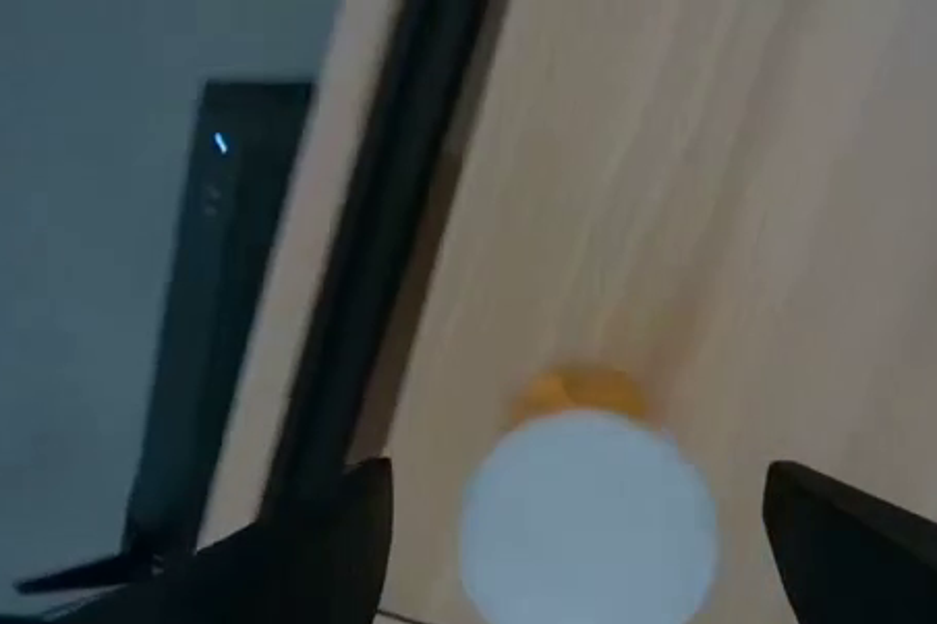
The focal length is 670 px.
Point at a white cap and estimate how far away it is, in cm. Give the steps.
Position in the image: (587, 535)
Endpoints: (463, 537), (716, 537)
Apparent size = 716 - 463 = 253 px
True size ≈ 4.3 cm
Depth = focal length · true size / apparent size = 670 · 4.3 / 253 = 11.4 cm
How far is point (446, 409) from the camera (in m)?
0.18
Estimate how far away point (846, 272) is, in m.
0.17
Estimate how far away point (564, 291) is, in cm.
17.2
